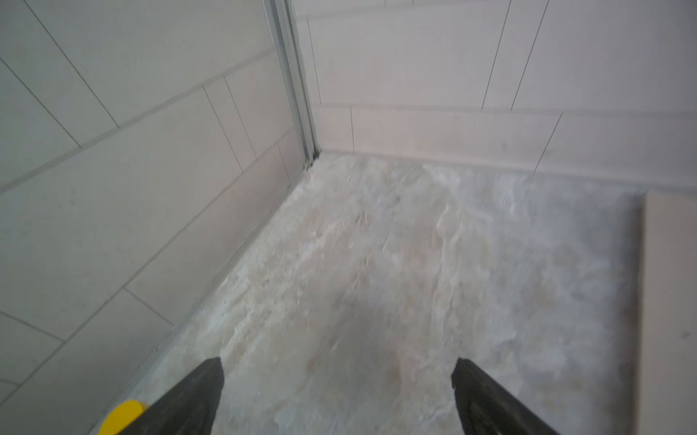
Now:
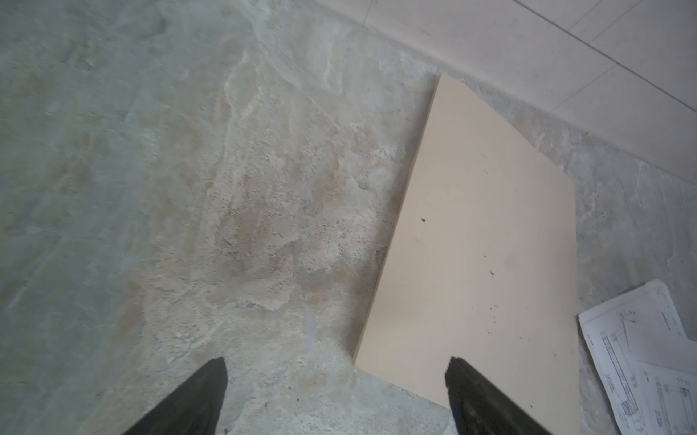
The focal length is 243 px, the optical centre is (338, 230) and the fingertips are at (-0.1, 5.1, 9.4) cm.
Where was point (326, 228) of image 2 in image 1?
[544, 332]
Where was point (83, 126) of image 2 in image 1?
[363, 254]
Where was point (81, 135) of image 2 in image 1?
[363, 259]
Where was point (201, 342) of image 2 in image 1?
[443, 411]
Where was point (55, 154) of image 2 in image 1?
[352, 269]
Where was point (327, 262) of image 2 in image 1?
[553, 366]
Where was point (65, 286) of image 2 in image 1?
[356, 344]
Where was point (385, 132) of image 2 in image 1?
[588, 247]
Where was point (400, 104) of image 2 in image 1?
[599, 223]
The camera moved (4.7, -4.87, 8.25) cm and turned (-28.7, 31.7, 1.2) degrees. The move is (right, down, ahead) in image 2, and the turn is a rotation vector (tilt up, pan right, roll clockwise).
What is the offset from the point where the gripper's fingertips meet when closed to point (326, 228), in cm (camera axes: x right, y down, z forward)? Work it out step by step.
Match in image 1: (544, 332)
Lens distortion: small
Corrected for the turn = (544, 332) rotated by (28.7, -31.7, -1.2) degrees = (368, 192)
Parallax in x = 368 - 326 = 42 px
Pixels from centre = 368 - 338 = 30 px
Depth = (focal length * move right - pixels from centre * move ahead) / parallax = (243 * 4.7 - 30 * 8.25) / 42 = (1142.1 - 247.5) / 42 = 894.6 / 42 = 21.3 cm
Right of the camera = (x - centre x) * depth / focal length = (326 - 338) * 21.3 / 243 = -1.1 cm
Down from the camera = (y - centre y) * depth / focal length = (228 - 230) * 21.3 / 243 = -0.2 cm
Offset = (right, down, depth) - fingertips = (-1.1, -0.2, 21.3) - (-0.1, 5.1, 9.4) = (-1.0, -5.3, 11.9) cm
Between the fingers? no
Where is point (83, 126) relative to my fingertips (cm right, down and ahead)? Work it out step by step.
Match in image 1: (363, 254)
Lens distortion: small
Corrected for the turn = (363, 254) rotated by (28.7, -31.7, -1.2) degrees = (212, 119)
Parallax in x = 212 - 83 = 129 px
Pixels from centre = 212 - 338 = -126 px
Depth = (focal length * move right - pixels from centre * move ahead) / parallax = (243 * 4.7 - (-126) * 8.25) / 129 = (1142.1 - (-1039.5)) / 129 = 2181.6 / 129 = 16.9 cm
Right of the camera ~ -17.7 cm
Down from the camera ~ -6.8 cm
Offset = (right, down, depth) - fingertips = (-17.7, -6.8, 16.9) - (-0.1, 5.1, 9.4) = (-17.6, -11.9, 7.5) cm
Between the fingers? no
